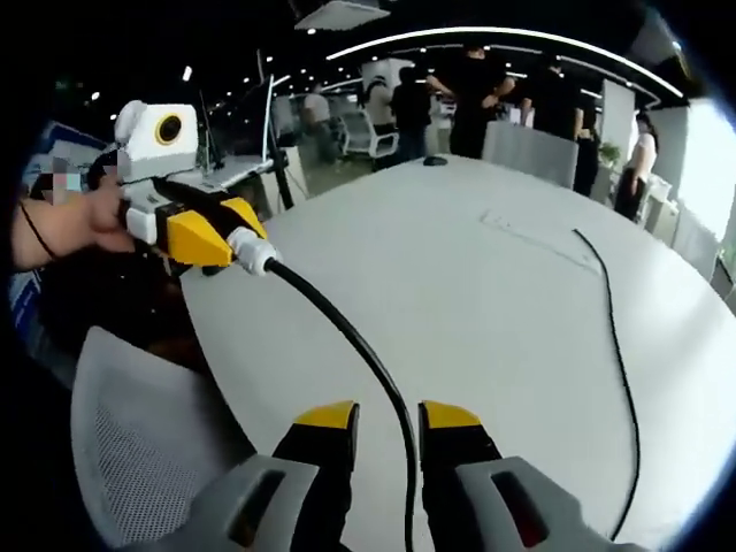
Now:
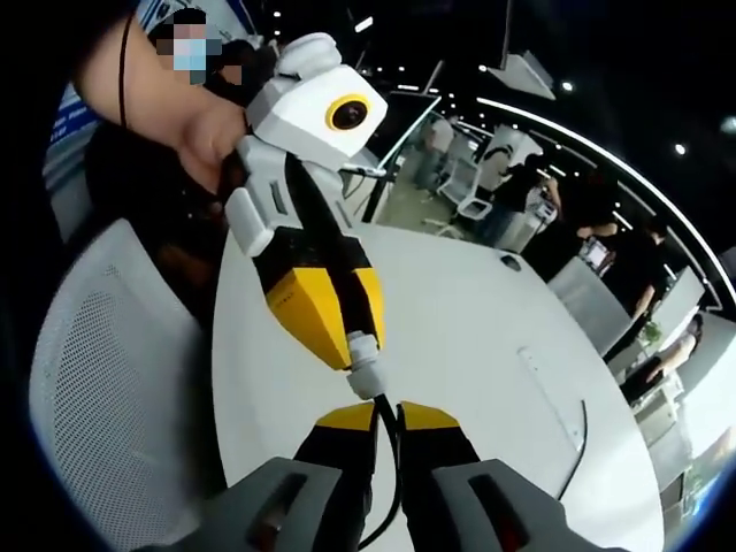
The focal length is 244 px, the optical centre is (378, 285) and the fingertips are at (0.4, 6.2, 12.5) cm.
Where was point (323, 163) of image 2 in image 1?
[179, 169]
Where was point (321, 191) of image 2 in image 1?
[185, 183]
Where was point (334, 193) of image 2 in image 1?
[196, 180]
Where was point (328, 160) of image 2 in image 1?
[179, 164]
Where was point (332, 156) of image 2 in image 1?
[181, 160]
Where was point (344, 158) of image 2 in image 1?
[191, 157]
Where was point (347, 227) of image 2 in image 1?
[212, 188]
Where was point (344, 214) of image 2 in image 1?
[206, 186]
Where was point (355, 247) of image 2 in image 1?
[219, 194]
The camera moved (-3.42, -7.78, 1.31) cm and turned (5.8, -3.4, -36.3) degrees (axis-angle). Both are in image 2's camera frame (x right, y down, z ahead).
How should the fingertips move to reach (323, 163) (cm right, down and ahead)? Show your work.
Same point in image 1: (179, 169)
Lens distortion: too large to triangulate
Depth by eye ≈ 13.9 cm
Right of the camera ≈ -3.5 cm
Down from the camera ≈ -7.8 cm
Offset = (right, down, depth) - fingertips = (-3.5, -7.8, 13.9) - (0.4, 6.2, 12.5) = (-3.9, -14.0, 1.4) cm
Is that point where the fingertips would close? no
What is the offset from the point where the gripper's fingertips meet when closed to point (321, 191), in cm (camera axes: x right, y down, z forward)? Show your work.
Same point in image 1: (185, 183)
Lens distortion: too large to triangulate
Depth by eye ≈ 13.4 cm
Right of the camera ≈ -3.4 cm
Down from the camera ≈ -5.6 cm
Offset = (right, down, depth) - fingertips = (-3.4, -5.6, 13.4) - (0.4, 6.2, 12.5) = (-3.8, -11.8, 0.9) cm
Is that point where the fingertips would close? no
